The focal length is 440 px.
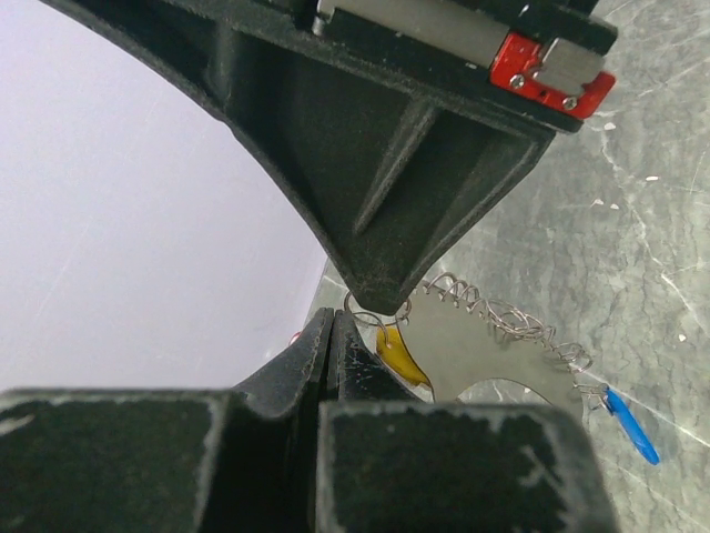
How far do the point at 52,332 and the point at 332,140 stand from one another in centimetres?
49.2

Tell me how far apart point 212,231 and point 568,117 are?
21.76 inches

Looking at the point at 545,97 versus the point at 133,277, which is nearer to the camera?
the point at 545,97

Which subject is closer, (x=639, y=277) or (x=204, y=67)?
(x=204, y=67)

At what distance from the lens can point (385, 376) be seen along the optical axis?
90mm

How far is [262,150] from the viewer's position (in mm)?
97

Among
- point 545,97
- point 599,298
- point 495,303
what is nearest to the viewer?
point 545,97

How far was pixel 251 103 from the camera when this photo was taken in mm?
92

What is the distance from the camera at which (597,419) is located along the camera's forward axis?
0.286m

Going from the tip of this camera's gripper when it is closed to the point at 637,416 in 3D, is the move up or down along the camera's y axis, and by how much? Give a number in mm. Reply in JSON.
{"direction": "down", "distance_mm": 74}

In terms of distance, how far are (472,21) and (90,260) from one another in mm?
528

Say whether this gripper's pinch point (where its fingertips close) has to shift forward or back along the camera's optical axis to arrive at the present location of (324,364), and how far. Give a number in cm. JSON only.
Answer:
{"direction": "back", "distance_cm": 5.2}

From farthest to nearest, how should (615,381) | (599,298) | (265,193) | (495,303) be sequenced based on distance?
(265,193)
(495,303)
(599,298)
(615,381)

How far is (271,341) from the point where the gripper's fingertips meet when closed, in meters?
0.501

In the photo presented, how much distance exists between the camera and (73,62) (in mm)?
481

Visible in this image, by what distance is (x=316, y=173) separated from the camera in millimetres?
109

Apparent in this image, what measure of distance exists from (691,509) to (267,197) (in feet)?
1.821

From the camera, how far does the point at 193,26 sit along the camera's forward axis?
86mm

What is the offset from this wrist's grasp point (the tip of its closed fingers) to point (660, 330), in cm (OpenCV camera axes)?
(19.9, 2.1, 13.1)

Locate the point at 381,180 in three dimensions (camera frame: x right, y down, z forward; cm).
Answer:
(0.7, -2.2, 10.7)

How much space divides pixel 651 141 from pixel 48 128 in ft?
1.916

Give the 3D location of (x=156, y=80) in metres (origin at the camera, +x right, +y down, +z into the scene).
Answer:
(-0.245, -0.235, 0.537)

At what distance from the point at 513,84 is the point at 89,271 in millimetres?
529

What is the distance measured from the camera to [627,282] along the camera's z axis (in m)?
0.310

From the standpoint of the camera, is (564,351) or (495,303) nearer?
(564,351)

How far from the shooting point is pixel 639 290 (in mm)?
301

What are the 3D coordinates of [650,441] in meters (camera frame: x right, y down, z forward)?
(0.179, 0.104, 0.259)
